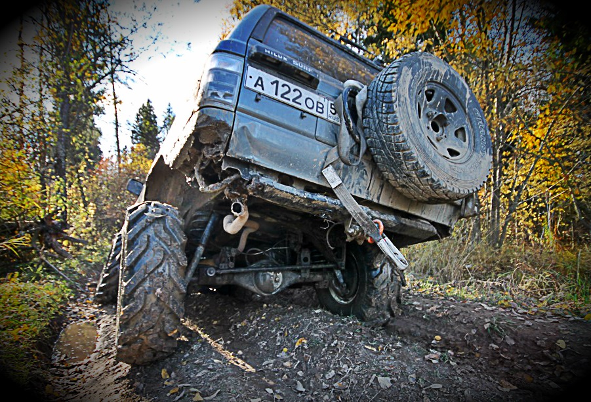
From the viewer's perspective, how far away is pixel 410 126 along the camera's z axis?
2.25 metres

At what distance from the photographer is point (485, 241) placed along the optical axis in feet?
17.0

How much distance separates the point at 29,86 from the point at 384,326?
7082mm

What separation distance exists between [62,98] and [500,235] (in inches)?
379

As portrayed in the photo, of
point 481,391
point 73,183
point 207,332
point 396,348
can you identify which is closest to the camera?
point 481,391

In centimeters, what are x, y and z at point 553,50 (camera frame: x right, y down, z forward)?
(378, -221, 464)

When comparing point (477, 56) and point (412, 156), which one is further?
point (477, 56)

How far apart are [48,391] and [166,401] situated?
864 millimetres

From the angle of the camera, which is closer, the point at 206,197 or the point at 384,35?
the point at 206,197

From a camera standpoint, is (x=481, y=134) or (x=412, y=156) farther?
(x=481, y=134)

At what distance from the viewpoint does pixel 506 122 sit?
5266 mm

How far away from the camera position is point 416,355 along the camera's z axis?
8.28 feet

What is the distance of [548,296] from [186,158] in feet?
13.3

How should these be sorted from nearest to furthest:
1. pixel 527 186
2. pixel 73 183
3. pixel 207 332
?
pixel 207 332 → pixel 527 186 → pixel 73 183

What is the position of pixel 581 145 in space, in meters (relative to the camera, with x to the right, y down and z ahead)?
(4.15, -0.80, 4.59)

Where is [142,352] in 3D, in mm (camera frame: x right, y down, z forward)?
(-1053, 1039, 2170)

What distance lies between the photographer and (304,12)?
9.01 m

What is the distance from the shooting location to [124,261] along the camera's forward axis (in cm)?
221

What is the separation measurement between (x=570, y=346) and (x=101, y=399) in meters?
3.16

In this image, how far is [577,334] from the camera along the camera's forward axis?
238cm

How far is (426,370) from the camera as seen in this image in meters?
2.28

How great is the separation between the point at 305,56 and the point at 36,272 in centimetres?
480

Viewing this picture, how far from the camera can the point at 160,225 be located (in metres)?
2.35
